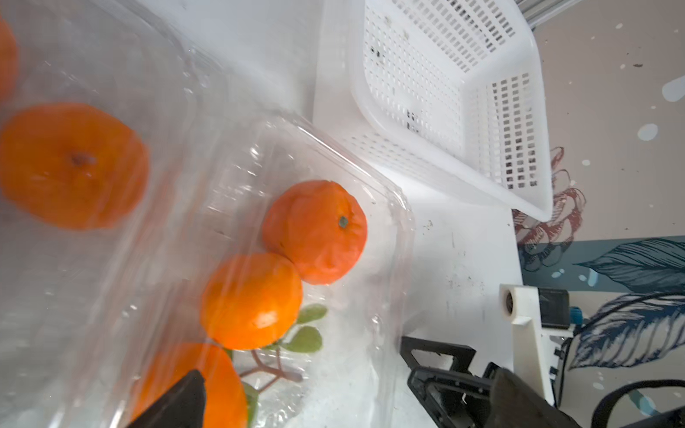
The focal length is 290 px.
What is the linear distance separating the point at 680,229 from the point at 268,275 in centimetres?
59.1

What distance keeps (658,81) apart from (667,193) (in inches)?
6.32

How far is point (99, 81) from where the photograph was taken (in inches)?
7.14

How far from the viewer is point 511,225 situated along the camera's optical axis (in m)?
0.542

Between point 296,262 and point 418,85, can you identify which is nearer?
point 296,262

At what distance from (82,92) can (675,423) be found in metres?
0.418

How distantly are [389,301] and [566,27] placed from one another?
1.941 feet

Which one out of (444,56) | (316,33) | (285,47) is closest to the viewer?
(285,47)

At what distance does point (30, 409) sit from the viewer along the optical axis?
0.146 metres

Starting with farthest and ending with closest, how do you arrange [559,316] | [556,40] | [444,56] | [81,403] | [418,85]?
[556,40] > [444,56] > [418,85] > [559,316] > [81,403]

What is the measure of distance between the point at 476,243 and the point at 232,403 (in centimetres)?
40.1

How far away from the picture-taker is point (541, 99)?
0.405 m

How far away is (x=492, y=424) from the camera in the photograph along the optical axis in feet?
0.642

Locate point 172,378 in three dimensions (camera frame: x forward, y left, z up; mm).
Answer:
(155, 90, -82)

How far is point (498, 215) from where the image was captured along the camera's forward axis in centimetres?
51.1

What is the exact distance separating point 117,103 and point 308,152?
14.0cm

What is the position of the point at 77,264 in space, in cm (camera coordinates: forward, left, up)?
(16.4, 14.7, -2.6)

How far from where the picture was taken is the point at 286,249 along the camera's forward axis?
20.1 cm

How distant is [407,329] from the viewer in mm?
325

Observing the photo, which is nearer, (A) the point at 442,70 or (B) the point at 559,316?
(B) the point at 559,316

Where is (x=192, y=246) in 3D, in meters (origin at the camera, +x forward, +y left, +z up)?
(0.201, 0.103, -0.021)

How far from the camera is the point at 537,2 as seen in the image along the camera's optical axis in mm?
552

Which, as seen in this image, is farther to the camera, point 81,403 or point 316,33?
point 316,33
